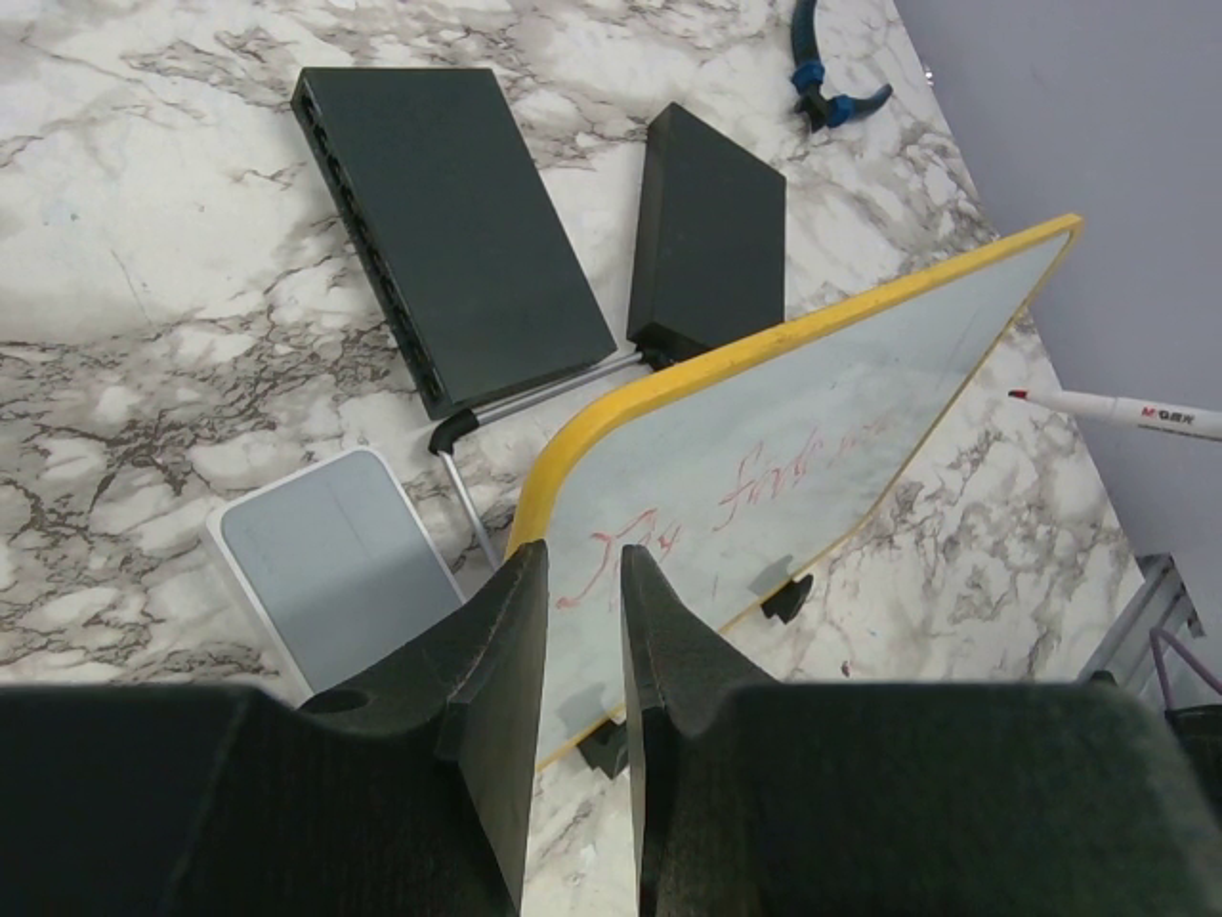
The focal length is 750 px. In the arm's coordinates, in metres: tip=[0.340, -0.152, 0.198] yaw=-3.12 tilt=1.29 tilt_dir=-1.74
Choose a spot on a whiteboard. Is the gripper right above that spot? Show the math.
Whiteboard: pixel (736, 467)
Spot straight below the gripper: (341, 653)
Offset right in the picture ≈ 0.066 m
Offset up in the picture ≈ 0.042 m
Picture right, in the arm's axes = (cos(yaw), sin(yaw)) = (cos(-3.12), sin(-3.12)) = (-1.000, -0.022)
Picture up, in the arm's axes = (-sin(yaw), cos(yaw)) = (0.022, -1.000)
Move = offset right × picture right + offset up × picture up = 0.066 × (-1.000, -0.022) + 0.042 × (0.022, -1.000) = (-0.065, -0.043) m
Goal = tip + move = (0.340, -0.152) + (-0.065, -0.043) = (0.275, -0.195) m
Distance to move = √((-0.065)² + (-0.043)²) = 0.078 m
Lined up (within 0.02 m)? 0.078 ≥ 0.02, so no
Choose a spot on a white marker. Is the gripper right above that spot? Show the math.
White marker: pixel (1127, 411)
Spot straight below the gripper: (341, 653)
Offset right in the picture ≈ 0.209 m
Offset up in the picture ≈ 0.077 m
Picture right, in the arm's axes = (cos(yaw), sin(yaw)) = (cos(-3.12), sin(-3.12)) = (-1.000, -0.022)
Picture up, in the arm's axes = (-sin(yaw), cos(yaw)) = (0.022, -1.000)
Move = offset right × picture right + offset up × picture up = 0.209 × (-1.000, -0.022) + 0.077 × (0.022, -1.000) = (-0.207, -0.082) m
Goal = tip + move = (0.340, -0.152) + (-0.207, -0.082) = (0.133, -0.234) m
Distance to move = √((-0.207)² + (-0.082)²) = 0.223 m
Lined up (within 0.02 m)? 0.223 ≥ 0.02, so no
